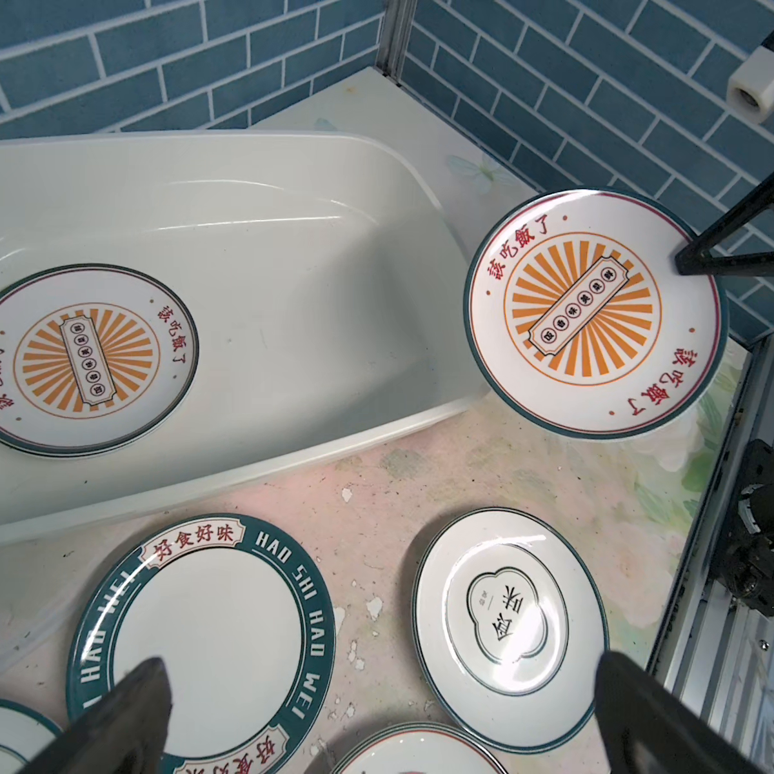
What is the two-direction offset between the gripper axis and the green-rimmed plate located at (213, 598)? left: 12.6 centimeters, down: 17.7 centimeters
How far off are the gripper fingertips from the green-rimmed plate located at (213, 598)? about 28.6 centimeters
